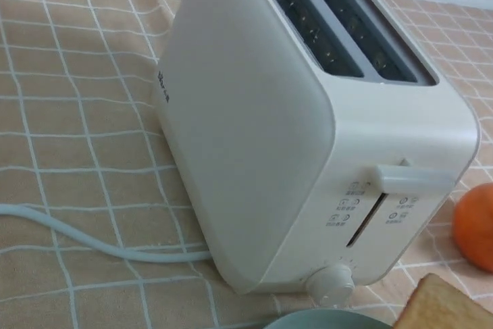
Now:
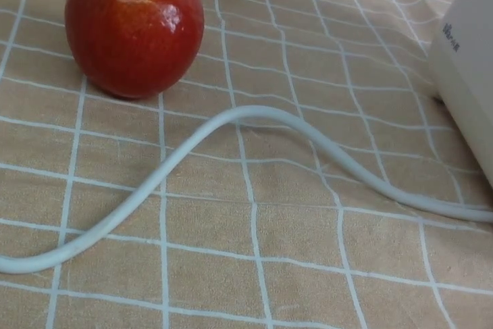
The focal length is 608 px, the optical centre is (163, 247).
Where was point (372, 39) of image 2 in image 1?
[110, 70]
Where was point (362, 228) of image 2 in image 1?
[94, 297]
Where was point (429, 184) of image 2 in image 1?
[153, 235]
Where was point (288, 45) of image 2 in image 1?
[28, 97]
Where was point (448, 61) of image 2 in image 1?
[166, 106]
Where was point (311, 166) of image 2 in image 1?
[49, 242]
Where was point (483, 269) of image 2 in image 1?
[191, 312]
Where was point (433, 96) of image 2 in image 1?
[160, 131]
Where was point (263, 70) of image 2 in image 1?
[3, 136]
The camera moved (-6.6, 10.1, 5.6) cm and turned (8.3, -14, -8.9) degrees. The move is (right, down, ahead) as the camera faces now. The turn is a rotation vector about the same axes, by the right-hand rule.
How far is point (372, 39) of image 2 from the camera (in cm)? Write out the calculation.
Same point in image 1: (110, 70)
Lens distortion: small
Without the rotation = (110, 70) rotated by (-8.3, 14, 8.9) degrees = (279, 166)
Disparity in y = 166 − 39 = 127 px
Pixels from centre = 166 − 247 = -81 px
Depth = (focal length × move down − pixels from centre × move ahead) / disparity = (608 × 10.1 − (-81) × 5.6) / 127 = (6140.8 − (-453.6)) / 127 = 6594.4 / 127 = 51.9 cm
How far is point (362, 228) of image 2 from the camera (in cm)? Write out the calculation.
Same point in image 1: (94, 297)
Lens distortion: small
Without the rotation = (94, 297) rotated by (-8.3, 14, 8.9) degrees = (229, 388)
Disparity in y = 388 − 228 = 160 px
Pixels from centre = 388 − 247 = 141 px
Depth = (focal length × move down − pixels from centre × move ahead) / disparity = (608 × 10.1 − 141 × 5.6) / 160 = (6140.8 − 789.6) / 160 = 5351.2 / 160 = 33.4 cm
